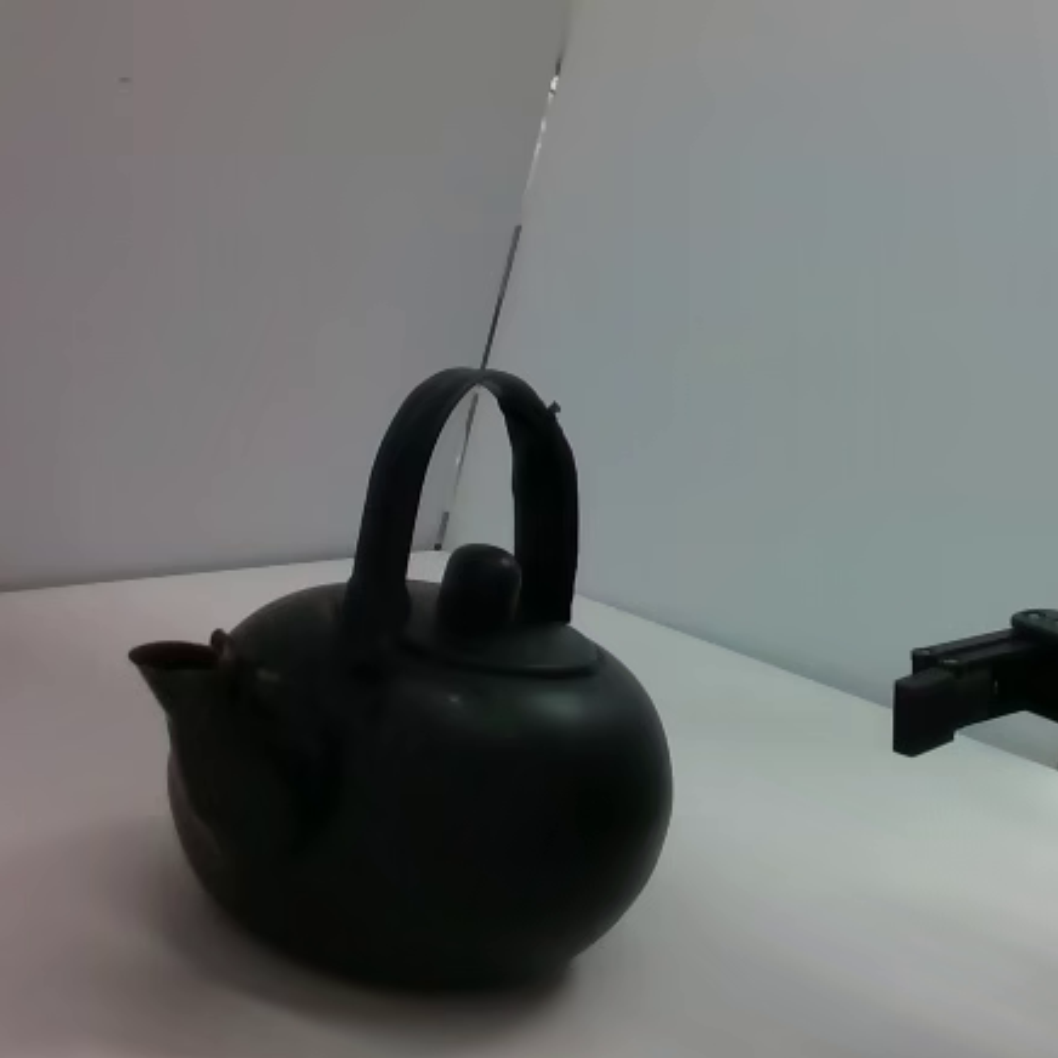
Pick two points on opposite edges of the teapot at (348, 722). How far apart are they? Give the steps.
True span: about 11.5 cm
Edges: (168, 782), (590, 643)
Span in the image = sqrt((590 - 168)^2 + (782 - 643)^2) = 444 px
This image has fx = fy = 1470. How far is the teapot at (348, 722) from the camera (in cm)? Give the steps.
Distance = focal length * true span / span in the image = 1470 * 11.5 / 444 = 38.1 cm
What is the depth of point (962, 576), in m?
0.83
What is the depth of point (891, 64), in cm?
81.0
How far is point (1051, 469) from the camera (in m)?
0.81
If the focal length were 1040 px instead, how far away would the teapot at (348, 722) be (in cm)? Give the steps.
Distance = focal length * true span / span in the image = 1040 * 11.5 / 444 = 26.9 cm
